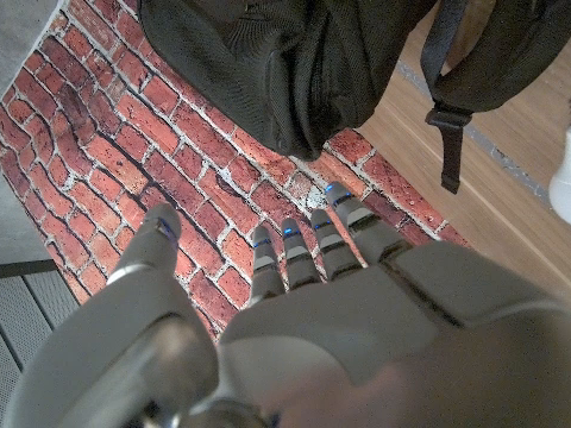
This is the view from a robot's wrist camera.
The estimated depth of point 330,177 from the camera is 606 mm.
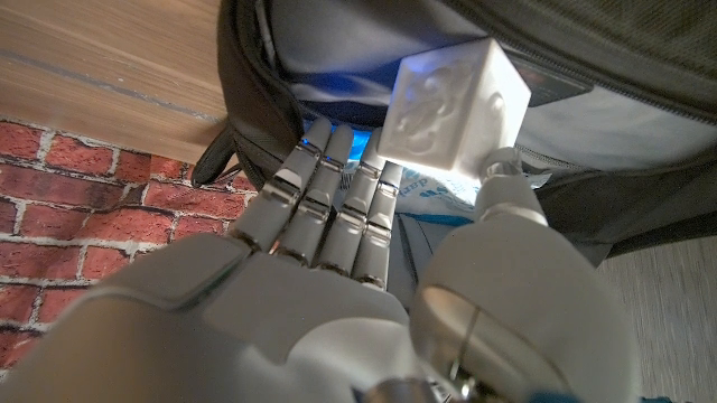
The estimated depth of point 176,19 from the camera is 215 mm.
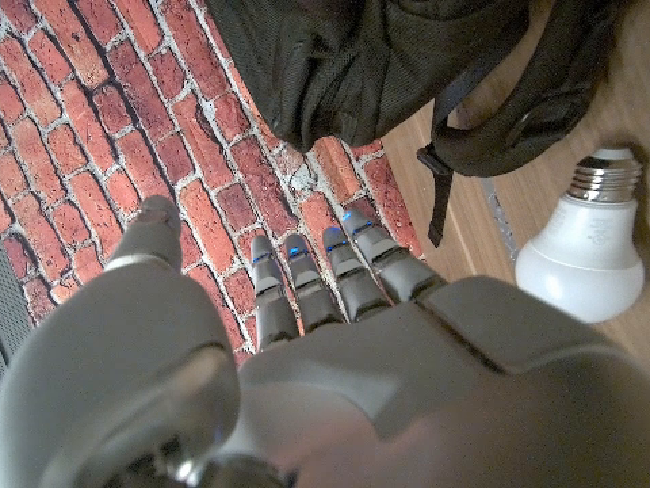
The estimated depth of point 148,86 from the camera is 568 mm.
